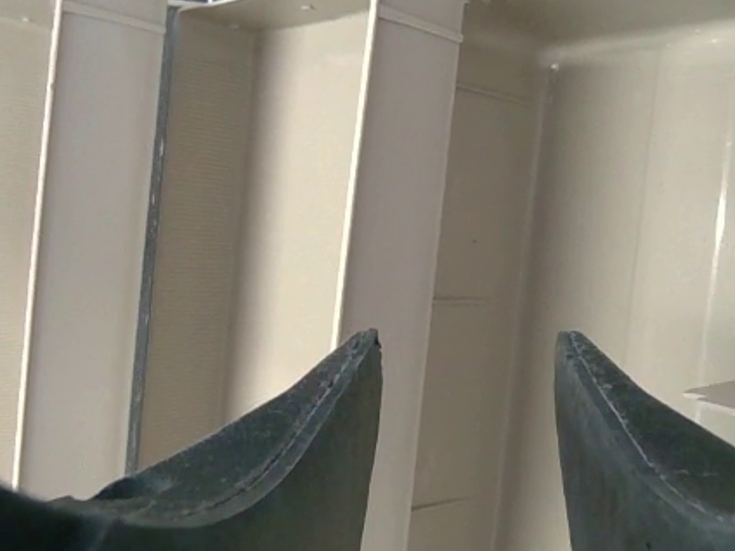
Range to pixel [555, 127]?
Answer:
Approximately 0.394 m.
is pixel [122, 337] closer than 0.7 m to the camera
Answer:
Yep.
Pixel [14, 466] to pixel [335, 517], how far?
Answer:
Approximately 0.276 m.
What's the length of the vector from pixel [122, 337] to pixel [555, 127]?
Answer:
Approximately 0.237 m.
